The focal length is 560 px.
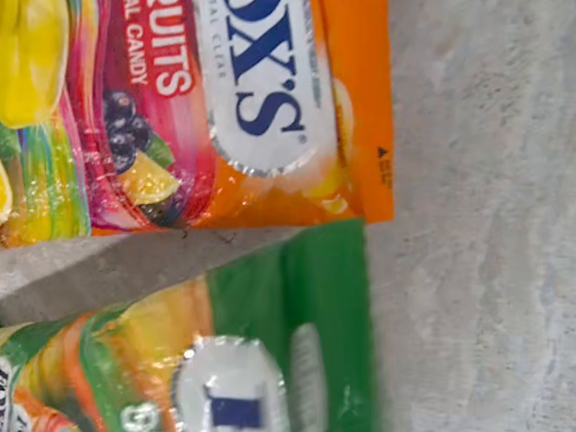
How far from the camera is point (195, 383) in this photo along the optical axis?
0.143m

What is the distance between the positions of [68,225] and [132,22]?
65mm

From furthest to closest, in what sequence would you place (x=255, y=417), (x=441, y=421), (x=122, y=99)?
(x=441, y=421)
(x=122, y=99)
(x=255, y=417)

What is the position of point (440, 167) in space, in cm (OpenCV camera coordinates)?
(4.6, -1.3, 20.0)

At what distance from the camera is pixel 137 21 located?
17.7 centimetres

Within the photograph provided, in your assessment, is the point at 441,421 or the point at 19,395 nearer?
the point at 19,395

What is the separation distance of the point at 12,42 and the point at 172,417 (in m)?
0.121

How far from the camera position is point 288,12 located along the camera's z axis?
0.598 ft

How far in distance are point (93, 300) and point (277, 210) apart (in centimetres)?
7.9

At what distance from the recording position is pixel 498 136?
0.653 ft

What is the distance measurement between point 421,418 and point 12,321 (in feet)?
0.497

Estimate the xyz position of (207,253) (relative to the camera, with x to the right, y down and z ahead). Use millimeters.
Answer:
(-31, 14, 201)

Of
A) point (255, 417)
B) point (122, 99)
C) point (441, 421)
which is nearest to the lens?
point (255, 417)

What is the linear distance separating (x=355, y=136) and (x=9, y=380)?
12.7 cm

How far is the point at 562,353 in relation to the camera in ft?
0.639

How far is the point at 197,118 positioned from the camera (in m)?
0.176

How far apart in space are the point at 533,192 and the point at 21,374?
0.548 ft

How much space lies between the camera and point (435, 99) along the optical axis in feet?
0.659

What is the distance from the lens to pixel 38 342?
0.525 ft

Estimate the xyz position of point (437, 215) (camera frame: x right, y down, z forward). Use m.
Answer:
(0.045, 0.001, 0.199)

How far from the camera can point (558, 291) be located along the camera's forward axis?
0.642ft

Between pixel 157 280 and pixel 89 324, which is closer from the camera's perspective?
pixel 89 324
